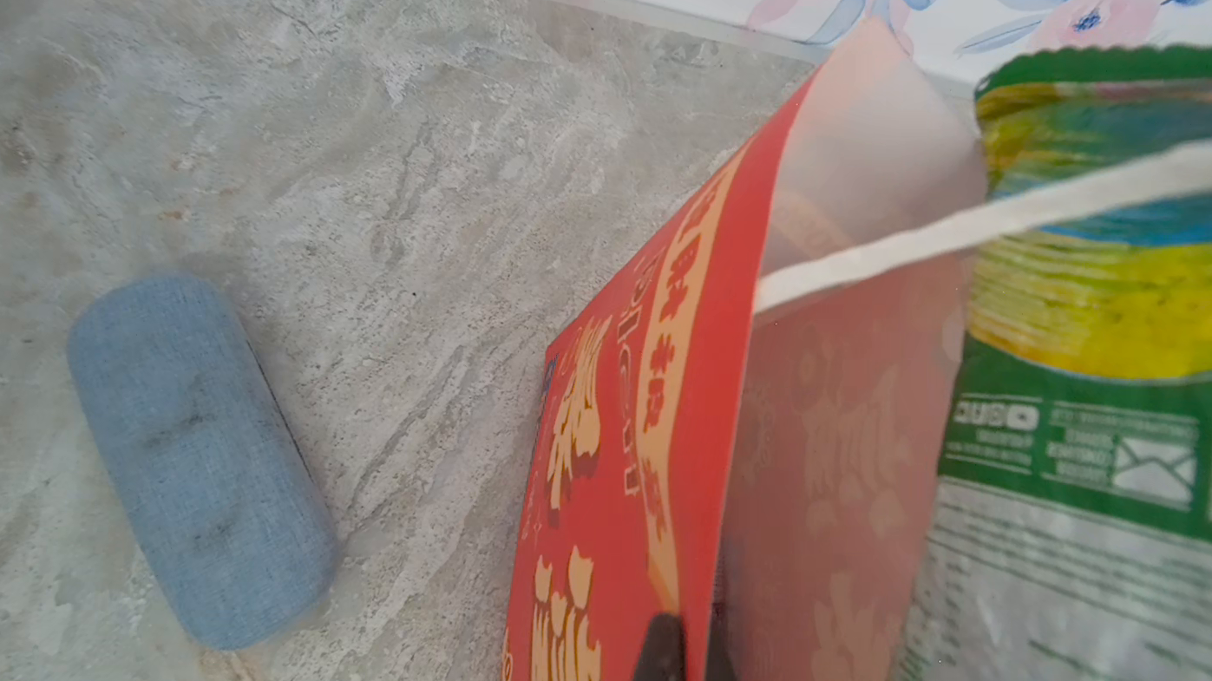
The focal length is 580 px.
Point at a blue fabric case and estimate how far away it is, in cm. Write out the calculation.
Location: (228, 512)
Opposite edges: (121, 288), (280, 628)
Apparent size = sqrt((280 - 121)**2 + (628 - 288)**2) = 375 px
True size ~ 15.7 cm
Distance from the camera = focal length * true size / apparent size = 580 * 15.7 / 375 = 24.3 cm
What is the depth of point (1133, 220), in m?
0.073
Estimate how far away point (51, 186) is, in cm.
28.8
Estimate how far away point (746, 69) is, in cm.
50.5
